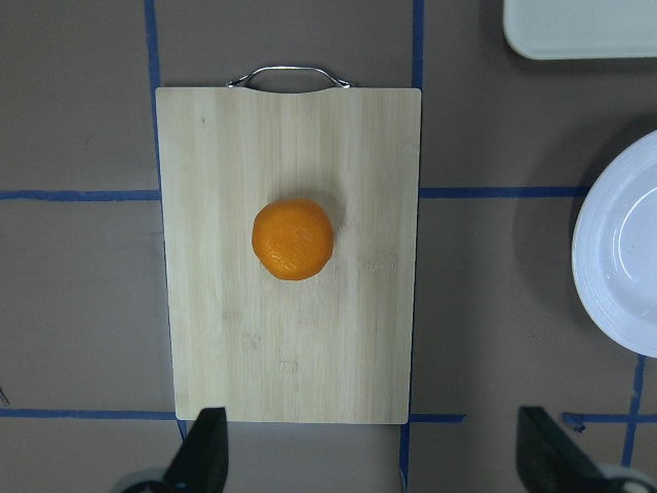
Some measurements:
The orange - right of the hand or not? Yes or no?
no
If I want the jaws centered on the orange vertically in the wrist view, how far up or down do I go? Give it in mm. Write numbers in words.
thirty-nine millimetres up
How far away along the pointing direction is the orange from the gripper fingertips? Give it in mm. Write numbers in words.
two hundred thirty-one millimetres
